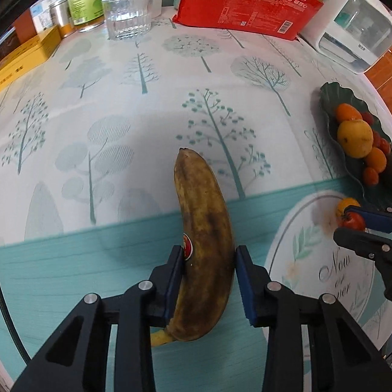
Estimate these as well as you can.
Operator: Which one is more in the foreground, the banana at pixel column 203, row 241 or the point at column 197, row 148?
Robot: The banana at pixel column 203, row 241.
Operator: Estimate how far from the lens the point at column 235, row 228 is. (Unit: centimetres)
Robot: Roughly 14.9 cm.
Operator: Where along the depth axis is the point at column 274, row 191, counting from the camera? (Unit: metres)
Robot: Roughly 0.163 m.
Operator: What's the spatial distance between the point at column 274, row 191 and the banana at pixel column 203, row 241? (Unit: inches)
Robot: Roughly 3.7 in.
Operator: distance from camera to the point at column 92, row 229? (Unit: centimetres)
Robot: Roughly 13.4 cm.
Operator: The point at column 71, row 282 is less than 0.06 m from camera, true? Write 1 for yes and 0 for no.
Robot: 0
